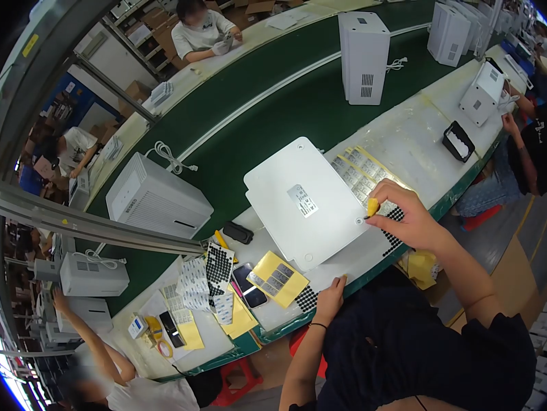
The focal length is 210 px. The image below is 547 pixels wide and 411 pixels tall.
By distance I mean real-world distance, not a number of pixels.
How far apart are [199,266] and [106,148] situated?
1.204m

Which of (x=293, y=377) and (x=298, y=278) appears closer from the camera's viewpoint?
(x=293, y=377)

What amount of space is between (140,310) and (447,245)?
43.23 inches

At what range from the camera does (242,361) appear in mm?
1203

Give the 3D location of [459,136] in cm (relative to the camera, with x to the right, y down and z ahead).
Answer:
(74.1, -29.0, 56.4)

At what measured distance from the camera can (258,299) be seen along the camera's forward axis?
2.075 ft

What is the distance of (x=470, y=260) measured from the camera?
0.218 metres

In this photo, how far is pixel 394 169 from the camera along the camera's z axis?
2.097 ft

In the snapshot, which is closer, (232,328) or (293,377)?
(293,377)

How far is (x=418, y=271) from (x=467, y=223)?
53.5 cm

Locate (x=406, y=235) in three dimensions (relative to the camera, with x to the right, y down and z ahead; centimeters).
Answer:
(18.0, 3.9, 24.4)

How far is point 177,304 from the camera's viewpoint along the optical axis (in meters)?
0.703

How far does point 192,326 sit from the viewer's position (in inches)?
25.88

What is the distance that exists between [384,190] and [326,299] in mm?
392

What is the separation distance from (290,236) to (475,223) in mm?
1550

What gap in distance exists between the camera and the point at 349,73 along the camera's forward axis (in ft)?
1.981

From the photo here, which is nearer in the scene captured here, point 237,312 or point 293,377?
point 293,377

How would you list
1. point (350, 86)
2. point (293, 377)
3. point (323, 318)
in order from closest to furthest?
point (293, 377) < point (323, 318) < point (350, 86)

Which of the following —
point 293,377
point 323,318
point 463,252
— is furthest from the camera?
point 323,318

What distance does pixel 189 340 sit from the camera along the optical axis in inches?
25.54

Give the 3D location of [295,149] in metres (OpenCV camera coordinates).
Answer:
(0.037, -0.097, 0.353)

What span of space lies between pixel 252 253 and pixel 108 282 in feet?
2.406

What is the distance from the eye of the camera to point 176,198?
65.2 centimetres
